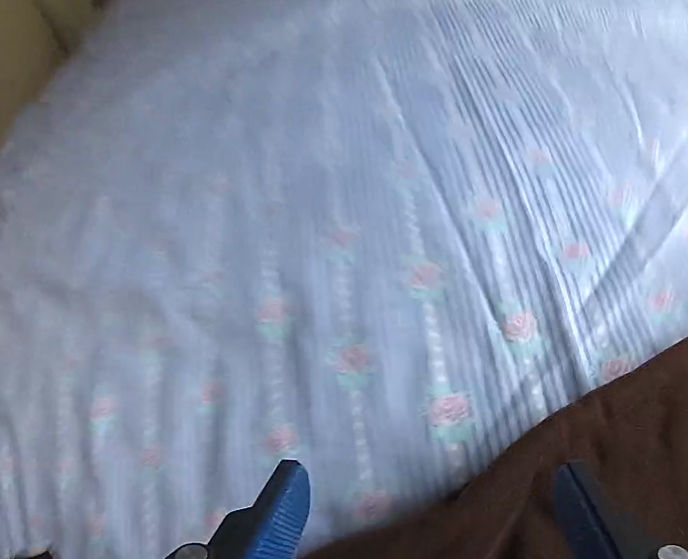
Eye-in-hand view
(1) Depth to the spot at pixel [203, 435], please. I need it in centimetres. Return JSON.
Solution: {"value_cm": 25.5}
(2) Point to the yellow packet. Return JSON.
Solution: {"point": null}
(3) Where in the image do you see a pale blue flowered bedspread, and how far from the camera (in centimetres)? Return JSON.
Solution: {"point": [363, 148], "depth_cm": 34.3}
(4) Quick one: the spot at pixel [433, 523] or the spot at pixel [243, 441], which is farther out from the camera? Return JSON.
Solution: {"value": "spot at pixel [243, 441]"}
